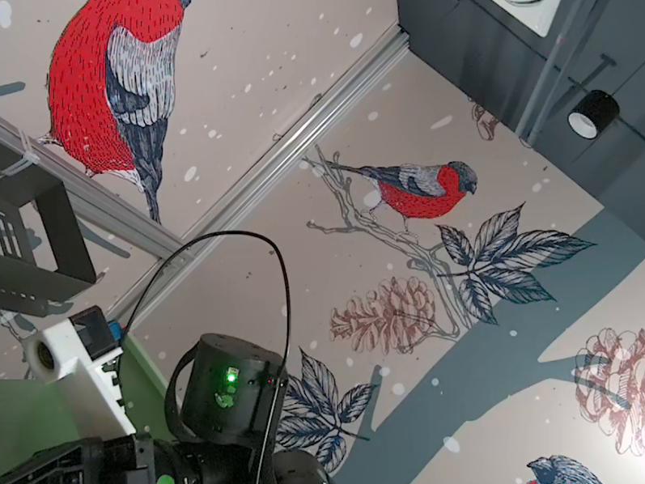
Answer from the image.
The actual distance between the spot at (146, 211) and the spot at (248, 363) is close to 19 inches.
In the comparison between the spot at (248, 363) and the spot at (320, 413), the closer to the camera is the spot at (248, 363).
The camera is separated from the spot at (442, 376) by 33 inches.
The spot at (122, 279) is at a depth of 35 inches.
